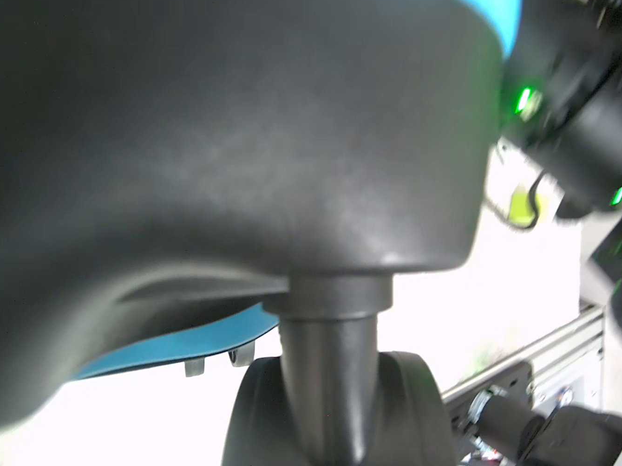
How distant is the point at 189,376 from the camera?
234 millimetres

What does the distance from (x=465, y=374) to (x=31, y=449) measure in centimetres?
40.5

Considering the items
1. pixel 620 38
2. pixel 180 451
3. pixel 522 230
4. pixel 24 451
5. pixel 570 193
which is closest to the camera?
pixel 620 38

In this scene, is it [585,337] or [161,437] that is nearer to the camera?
[161,437]

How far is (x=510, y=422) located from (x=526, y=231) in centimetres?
22.6

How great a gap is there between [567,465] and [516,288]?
20.2 cm

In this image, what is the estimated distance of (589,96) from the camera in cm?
13.8

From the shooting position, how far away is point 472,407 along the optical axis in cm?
35.0

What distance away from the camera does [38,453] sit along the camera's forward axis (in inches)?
7.82

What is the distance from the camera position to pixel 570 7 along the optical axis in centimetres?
13.4

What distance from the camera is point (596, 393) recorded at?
1.630 feet

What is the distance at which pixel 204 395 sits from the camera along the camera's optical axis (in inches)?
9.41

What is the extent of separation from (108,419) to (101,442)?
0.051 feet

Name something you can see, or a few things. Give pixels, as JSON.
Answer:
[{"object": "caster stem", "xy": [330, 381]}, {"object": "wheel housing", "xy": [237, 139]}]

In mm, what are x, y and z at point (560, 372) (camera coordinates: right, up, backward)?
(385, -201, -438)

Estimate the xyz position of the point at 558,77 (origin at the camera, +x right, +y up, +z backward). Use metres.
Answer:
(0.111, 0.064, -0.140)

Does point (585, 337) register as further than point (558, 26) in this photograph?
Yes

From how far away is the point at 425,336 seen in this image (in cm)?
33.3
